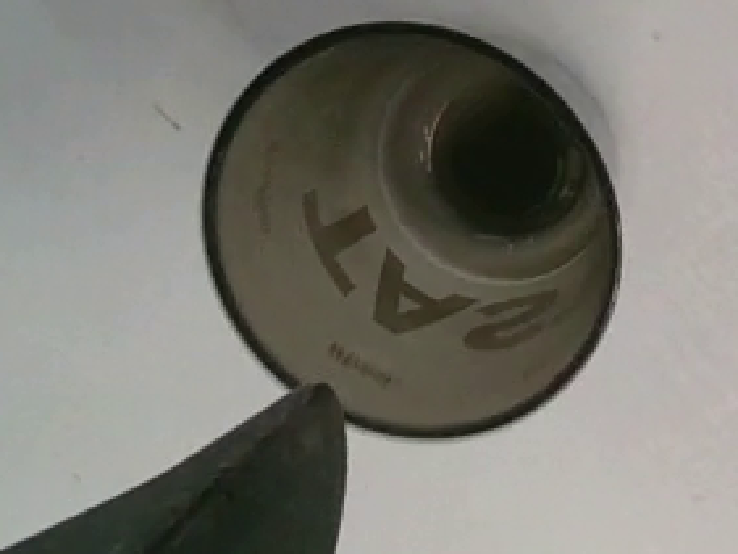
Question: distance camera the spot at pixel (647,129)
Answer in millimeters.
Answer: Its depth is about 304 millimeters.

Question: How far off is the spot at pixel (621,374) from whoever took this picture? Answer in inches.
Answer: Maybe 12.9 inches.

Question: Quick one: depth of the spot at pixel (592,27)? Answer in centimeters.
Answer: Roughly 30.2 centimeters.

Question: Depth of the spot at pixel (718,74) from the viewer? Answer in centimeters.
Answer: 29.3 centimeters or so.

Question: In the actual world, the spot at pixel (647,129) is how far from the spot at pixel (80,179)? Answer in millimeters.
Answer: Close to 173 millimeters.

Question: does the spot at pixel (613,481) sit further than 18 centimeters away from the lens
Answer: yes

